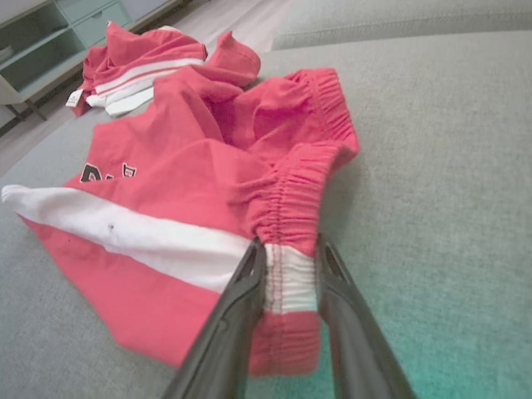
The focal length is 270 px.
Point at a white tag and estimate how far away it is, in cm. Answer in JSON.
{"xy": [74, 97], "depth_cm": 39.0}
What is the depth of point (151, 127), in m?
0.177
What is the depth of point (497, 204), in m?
0.128
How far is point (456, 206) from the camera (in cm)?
13.3
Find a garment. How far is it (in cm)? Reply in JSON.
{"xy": [202, 178], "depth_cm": 13.7}
